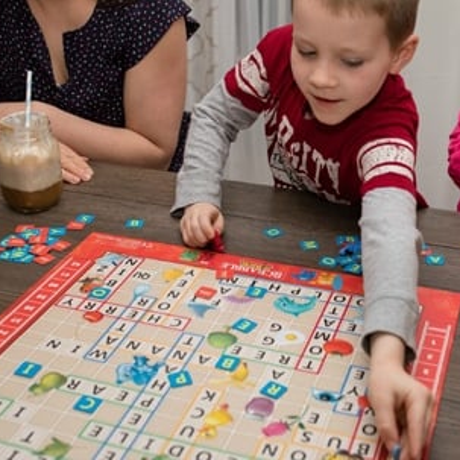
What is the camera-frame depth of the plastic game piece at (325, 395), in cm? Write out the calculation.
Edge pixels: (312, 394), (342, 397)
Real size parallel to the image plane ≈ 3.2 cm
Apparent size = √((342 - 312)² + (397 - 394)²) = 30 px
Focal length ≈ 830 px
Depth = focal length × real size / apparent size = 830 × 3.2 / 30 = 88.5 cm
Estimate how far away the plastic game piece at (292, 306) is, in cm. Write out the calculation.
Edge pixels: (273, 303), (315, 305)
Real size parallel to the image plane ≈ 5.1 cm
Apparent size = √((315 - 273)² + (305 - 303)²) = 42 px
Depth = focal length × real size / apparent size = 830 × 5.1 / 42 = 100.8 cm
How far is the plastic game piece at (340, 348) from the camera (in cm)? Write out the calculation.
Edge pixels: (324, 345), (353, 349)
Real size parallel to the image plane ≈ 3.4 cm
Apparent size = √((353 - 324)² + (349 - 345)²) = 29 px
Depth = focal length × real size / apparent size = 830 × 3.4 / 29 = 97.3 cm
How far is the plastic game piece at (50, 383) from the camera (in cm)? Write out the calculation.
Edge pixels: (29, 389), (66, 376)
Real size parallel to the image plane ≈ 4.2 cm
Apparent size = √((66 - 29)² + (389 - 376)²) = 39 px
Depth = focal length × real size / apparent size = 830 × 4.2 / 39 = 89.4 cm
